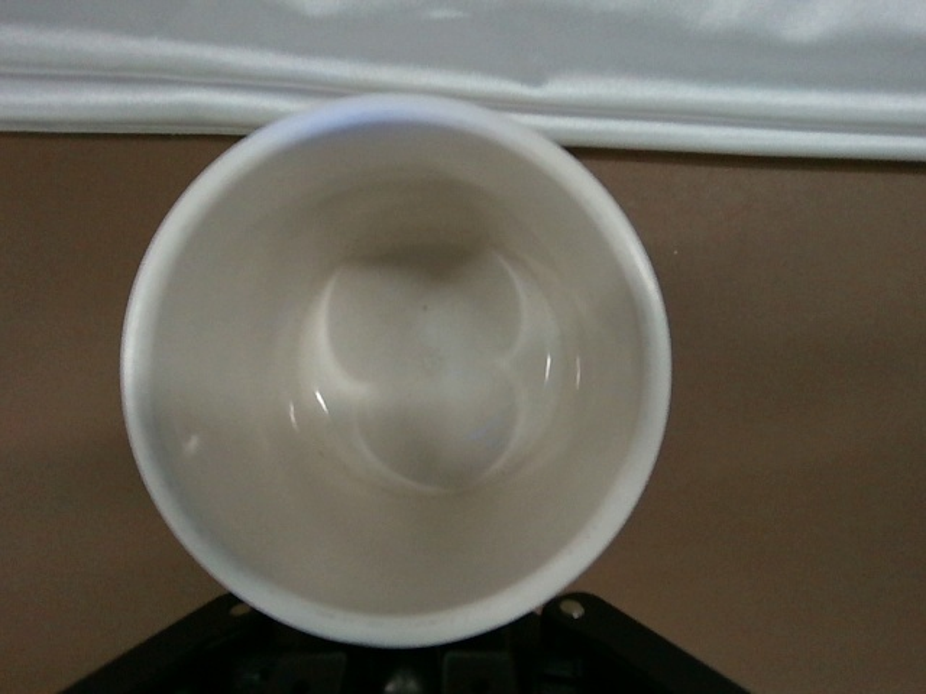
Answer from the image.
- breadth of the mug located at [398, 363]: 3.3 inches.
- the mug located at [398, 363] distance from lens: 6.5 inches.
